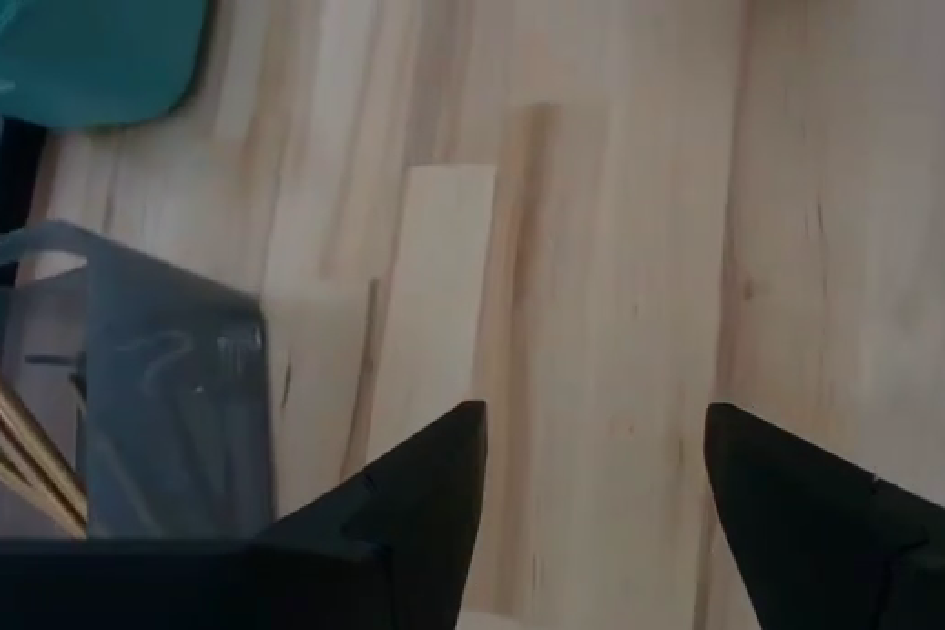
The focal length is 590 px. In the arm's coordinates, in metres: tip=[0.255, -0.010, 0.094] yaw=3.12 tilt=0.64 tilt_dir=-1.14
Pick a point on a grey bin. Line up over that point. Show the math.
Grey bin: at (130, 328)
Where the gripper would land: (674, 448)
Gap right in the image ≈ -0.177 m
Gap up in the image ≈ 0.041 m
Image right, in the arm's axes = (cos(yaw), sin(yaw)) = (cos(3.12), sin(3.12)) = (-1.000, 0.022)
Image up, in the arm's axes = (-sin(yaw), cos(yaw)) = (-0.022, -1.000)
Move = gap right × image right + gap up × image up = -0.177 × (-1.000, 0.022) + 0.041 × (-0.022, -1.000) = (0.176, -0.045) m
New position = tip + move = (0.255, -0.010) + (0.176, -0.045) = (0.431, -0.055) m
Length of the move = √(0.176² + (-0.045)²) = 0.182 m
Already lined up (within 0.02 m)? 0.182 ≥ 0.02, so no
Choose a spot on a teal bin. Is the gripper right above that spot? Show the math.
Teal bin: at (77, 62)
Where the gripper would land: (674, 448)
Gap right in the image ≈ -0.241 m
Gap up in the image ≈ 0.166 m
Image right, in the arm's axes = (cos(yaw), sin(yaw)) = (cos(3.12), sin(3.12)) = (-1.000, 0.022)
Image up, in the arm's axes = (-sin(yaw), cos(yaw)) = (-0.022, -1.000)
Move = gap right × image right + gap up × image up = -0.241 × (-1.000, 0.022) + 0.166 × (-0.022, -1.000) = (0.237, -0.171) m
New position = tip + move = (0.255, -0.010) + (0.237, -0.171) = (0.492, -0.181) m
Length of the move = √(0.237² + (-0.171)²) = 0.292 m
Lined up (within 0.02 m)? 0.292 ≥ 0.02, so no
